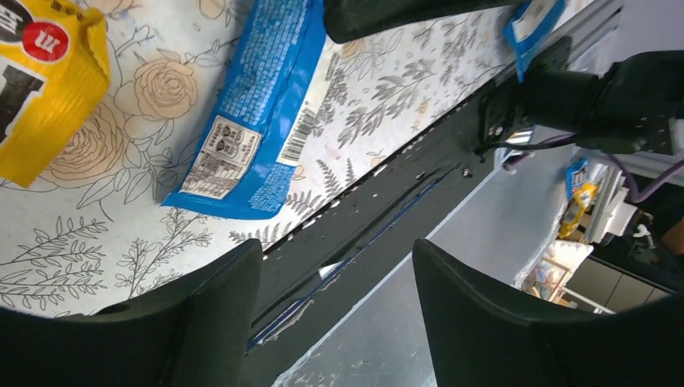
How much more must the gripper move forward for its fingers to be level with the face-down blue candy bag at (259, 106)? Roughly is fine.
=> approximately 5 cm
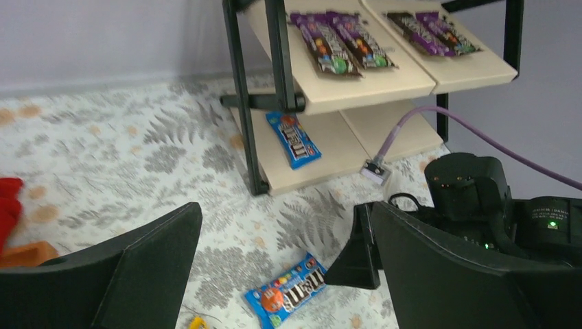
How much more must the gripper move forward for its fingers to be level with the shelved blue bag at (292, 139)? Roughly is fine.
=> approximately 31 cm
